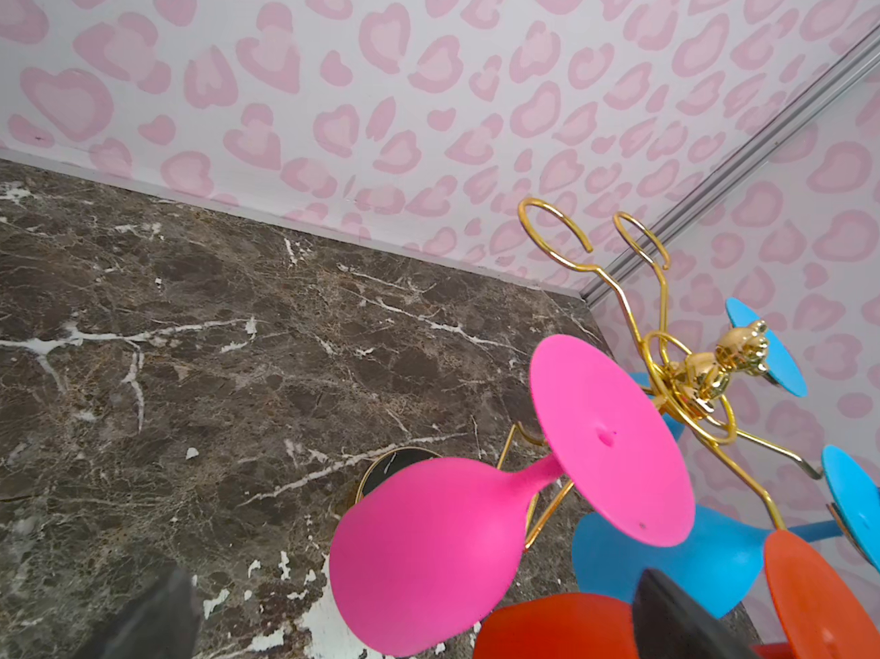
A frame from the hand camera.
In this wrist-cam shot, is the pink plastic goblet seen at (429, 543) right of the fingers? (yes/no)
Yes
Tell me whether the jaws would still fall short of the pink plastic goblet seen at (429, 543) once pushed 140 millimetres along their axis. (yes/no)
No
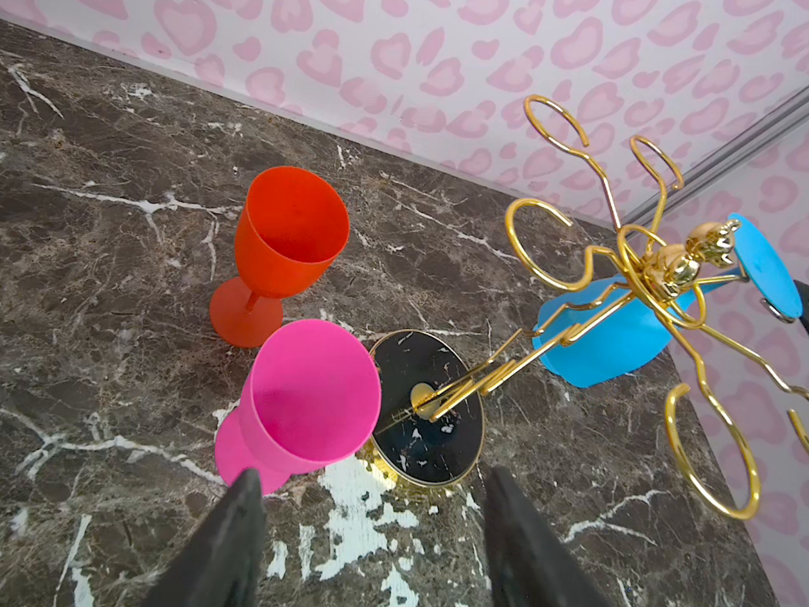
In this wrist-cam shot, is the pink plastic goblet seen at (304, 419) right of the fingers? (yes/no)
No
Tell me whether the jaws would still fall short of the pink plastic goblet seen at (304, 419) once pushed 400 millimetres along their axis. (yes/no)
No
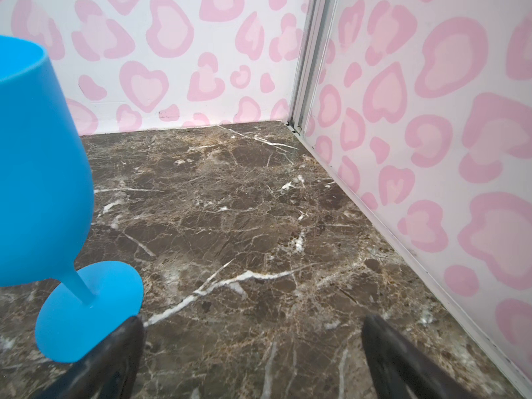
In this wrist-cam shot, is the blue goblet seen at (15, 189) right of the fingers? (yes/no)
No
